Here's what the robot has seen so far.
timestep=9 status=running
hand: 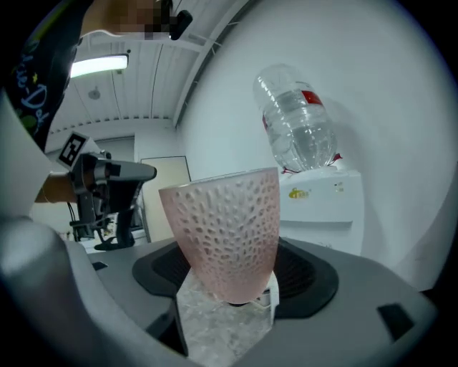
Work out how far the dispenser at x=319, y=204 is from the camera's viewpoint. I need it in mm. 219 mm
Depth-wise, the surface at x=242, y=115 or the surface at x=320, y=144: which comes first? The surface at x=320, y=144
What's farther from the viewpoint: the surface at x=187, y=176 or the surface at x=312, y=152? The surface at x=187, y=176
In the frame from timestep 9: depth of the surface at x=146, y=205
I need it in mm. 1614 mm
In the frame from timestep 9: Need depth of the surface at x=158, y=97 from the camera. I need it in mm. 1630 mm
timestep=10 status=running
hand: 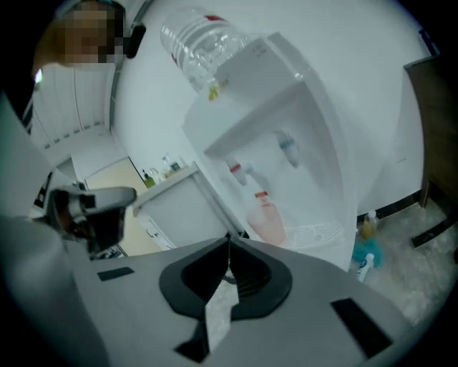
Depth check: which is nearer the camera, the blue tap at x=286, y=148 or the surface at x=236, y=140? The blue tap at x=286, y=148
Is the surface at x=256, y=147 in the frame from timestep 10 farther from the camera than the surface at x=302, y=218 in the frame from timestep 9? No
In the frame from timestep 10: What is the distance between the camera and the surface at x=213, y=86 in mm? 170 mm
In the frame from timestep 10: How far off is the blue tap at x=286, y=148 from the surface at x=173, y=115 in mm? 857 mm
